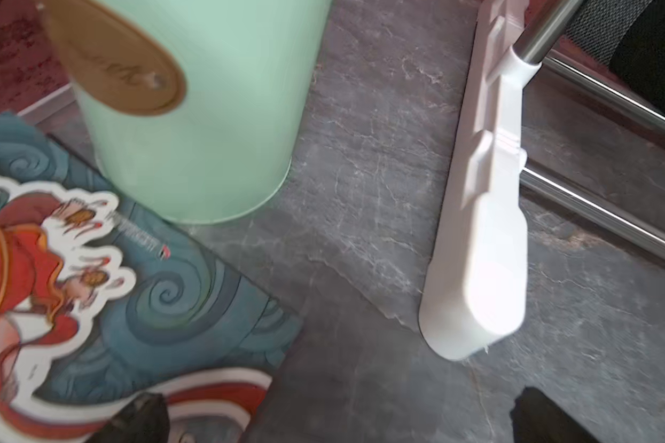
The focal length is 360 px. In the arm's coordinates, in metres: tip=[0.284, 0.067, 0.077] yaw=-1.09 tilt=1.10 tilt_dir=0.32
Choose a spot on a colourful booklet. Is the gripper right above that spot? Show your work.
Colourful booklet: pixel (23, 302)
Where the gripper would land: (288, 430)
Gap right in the image ~ -0.108 m
Gap up in the image ~ 0.037 m
Image right, in the arm's axes = (cos(yaw), sin(yaw)) = (cos(-1.09), sin(-1.09)) = (0.462, -0.887)
Image up, in the arm's axes = (-sin(yaw), cos(yaw)) = (0.887, 0.462)
Move = gap right * image right + gap up * image up = -0.108 * (0.462, -0.887) + 0.037 * (0.887, 0.462) = (-0.017, 0.113) m
Goal = tip + move = (0.284, 0.067) + (-0.017, 0.113) = (0.267, 0.180) m
Distance to move = sqrt((-0.017)**2 + 0.113**2) = 0.114 m
Lined up (within 0.02 m)? 0.114 >= 0.02, so no
